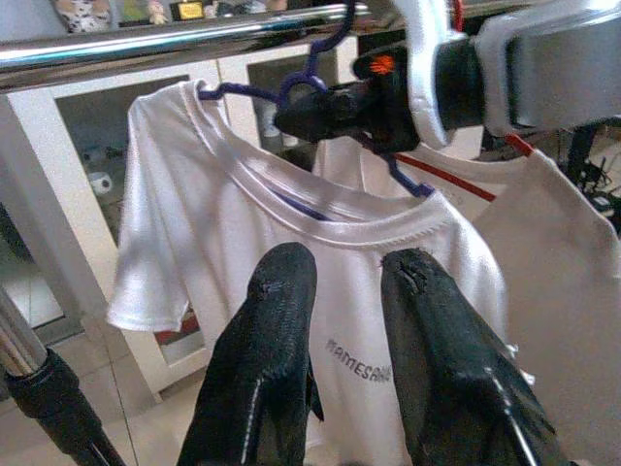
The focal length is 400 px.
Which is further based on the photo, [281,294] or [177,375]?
[177,375]

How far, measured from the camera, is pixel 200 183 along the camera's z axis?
36.0cm

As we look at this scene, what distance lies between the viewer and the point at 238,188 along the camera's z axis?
0.343m

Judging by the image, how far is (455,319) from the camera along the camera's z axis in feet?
0.219

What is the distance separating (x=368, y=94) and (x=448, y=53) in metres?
0.046

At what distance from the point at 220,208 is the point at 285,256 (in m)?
0.288

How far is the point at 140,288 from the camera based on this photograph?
41.5 cm

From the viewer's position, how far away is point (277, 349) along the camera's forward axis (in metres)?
0.063

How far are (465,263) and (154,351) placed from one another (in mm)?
884

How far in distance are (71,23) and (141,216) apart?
2.359ft

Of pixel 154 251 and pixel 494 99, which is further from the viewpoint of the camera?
pixel 154 251

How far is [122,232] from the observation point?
0.392 m

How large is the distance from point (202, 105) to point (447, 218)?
0.213 m

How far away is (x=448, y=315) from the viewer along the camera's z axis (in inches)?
2.68

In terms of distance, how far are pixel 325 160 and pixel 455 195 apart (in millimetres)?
137

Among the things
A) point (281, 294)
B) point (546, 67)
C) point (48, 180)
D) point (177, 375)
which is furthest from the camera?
point (177, 375)

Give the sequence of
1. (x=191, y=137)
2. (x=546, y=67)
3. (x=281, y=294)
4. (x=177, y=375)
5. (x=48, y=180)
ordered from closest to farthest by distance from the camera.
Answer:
(x=281, y=294), (x=546, y=67), (x=191, y=137), (x=48, y=180), (x=177, y=375)

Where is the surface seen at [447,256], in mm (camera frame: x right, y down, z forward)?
(86, 15, 256)

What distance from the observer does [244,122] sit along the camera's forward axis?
84.7 cm

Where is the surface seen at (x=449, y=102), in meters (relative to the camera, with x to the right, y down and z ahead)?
(0.071, -0.068, 0.206)

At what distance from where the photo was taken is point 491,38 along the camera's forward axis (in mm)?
185

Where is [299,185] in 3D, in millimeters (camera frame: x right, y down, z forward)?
(-12, -38, 319)
